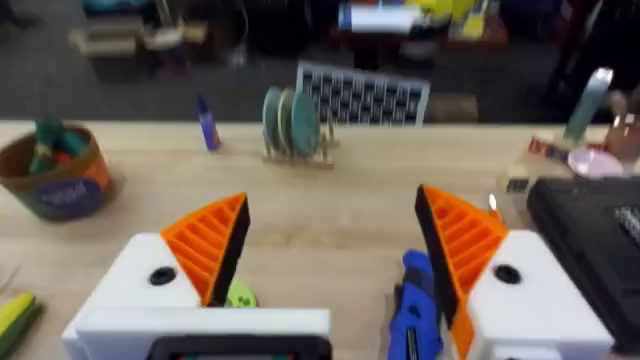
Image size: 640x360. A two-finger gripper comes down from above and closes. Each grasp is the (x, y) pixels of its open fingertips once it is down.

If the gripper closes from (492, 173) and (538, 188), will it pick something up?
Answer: Yes

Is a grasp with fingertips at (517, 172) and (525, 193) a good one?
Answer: Yes

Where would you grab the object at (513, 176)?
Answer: [[497, 181], [531, 183]]

